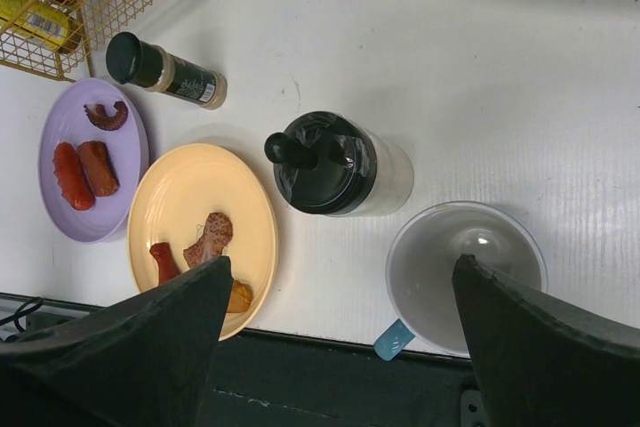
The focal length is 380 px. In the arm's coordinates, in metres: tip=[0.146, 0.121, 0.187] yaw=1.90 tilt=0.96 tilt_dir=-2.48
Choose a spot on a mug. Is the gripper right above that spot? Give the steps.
Mug: at (424, 293)
Spot straight below the gripper: (399, 249)
Gap right in the image ≈ 0.010 m
Gap up in the image ≈ -0.027 m
Image right, in the arm's axes = (cos(yaw), sin(yaw)) = (cos(1.90), sin(1.90)) = (-0.323, 0.946)
Image up, in the arm's axes = (-sin(yaw), cos(yaw)) = (-0.946, -0.323)
Move = gap right · image right + gap up · image up = 0.010 · (-0.323, 0.946) + (-0.027) · (-0.946, -0.323) = (0.022, 0.018) m
Goal = tip + move = (0.146, 0.121) + (0.022, 0.018) = (0.168, 0.139) m
Distance to move = √(0.022² + 0.018²) = 0.028 m
Lined up (within 0.02 m)? 0.028 ≥ 0.02, so no
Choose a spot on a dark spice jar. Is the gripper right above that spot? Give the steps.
Dark spice jar: at (141, 66)
Spot straight below the gripper: (399, 249)
Gap right in the image ≈ -0.218 m
Gap up in the image ≈ 0.142 m
Image right, in the arm's axes = (cos(yaw), sin(yaw)) = (cos(1.90), sin(1.90)) = (-0.323, 0.946)
Image up, in the arm's axes = (-sin(yaw), cos(yaw)) = (-0.946, -0.323)
Move = gap right · image right + gap up · image up = -0.218 · (-0.323, 0.946) + 0.142 · (-0.946, -0.323) = (-0.064, -0.252) m
Goal = tip + move = (0.146, 0.121) + (-0.064, -0.252) = (0.082, -0.131) m
Distance to move = √((-0.064)² + (-0.252)²) = 0.260 m
Lined up (within 0.02 m)? 0.260 ≥ 0.02, so no
